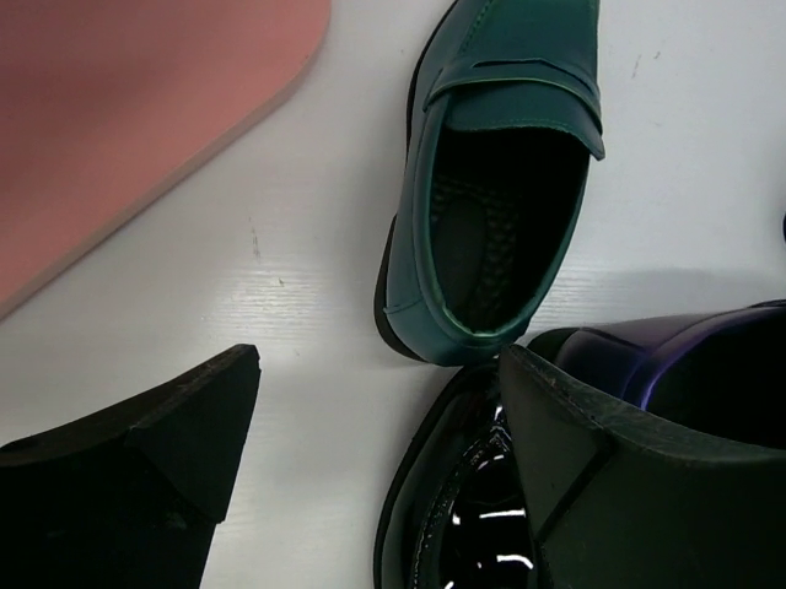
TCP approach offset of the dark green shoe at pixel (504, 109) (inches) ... 5.0
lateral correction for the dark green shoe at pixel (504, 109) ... right
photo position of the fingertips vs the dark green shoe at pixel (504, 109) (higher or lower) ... lower
